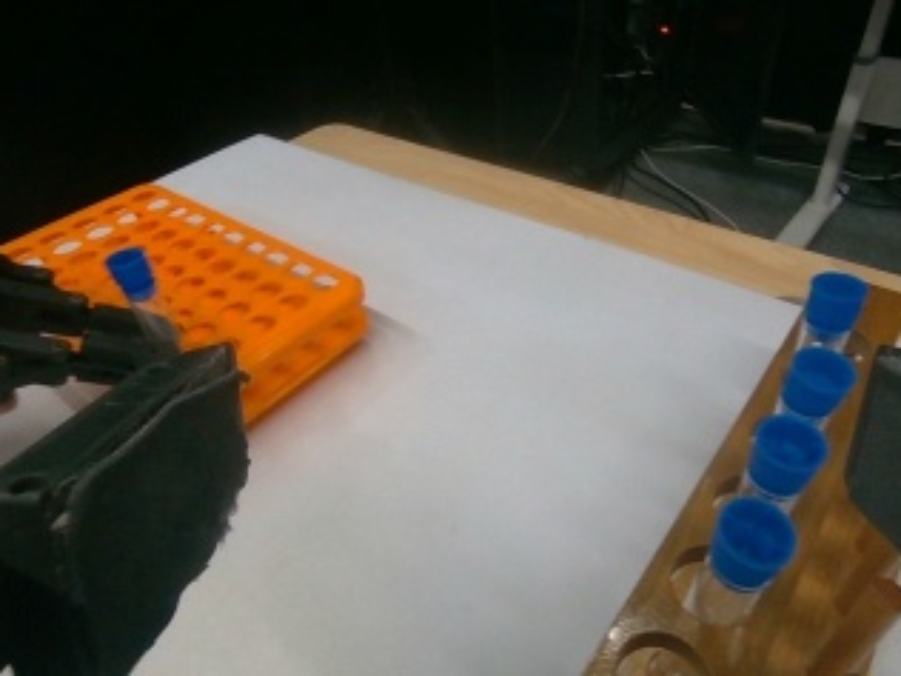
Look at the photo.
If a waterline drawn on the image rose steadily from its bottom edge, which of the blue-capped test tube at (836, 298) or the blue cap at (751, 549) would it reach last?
the blue-capped test tube
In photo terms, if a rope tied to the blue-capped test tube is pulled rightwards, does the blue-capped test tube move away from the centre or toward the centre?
away from the centre
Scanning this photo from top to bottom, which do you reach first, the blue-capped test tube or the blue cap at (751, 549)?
the blue-capped test tube
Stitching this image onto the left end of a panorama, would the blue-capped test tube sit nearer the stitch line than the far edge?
yes
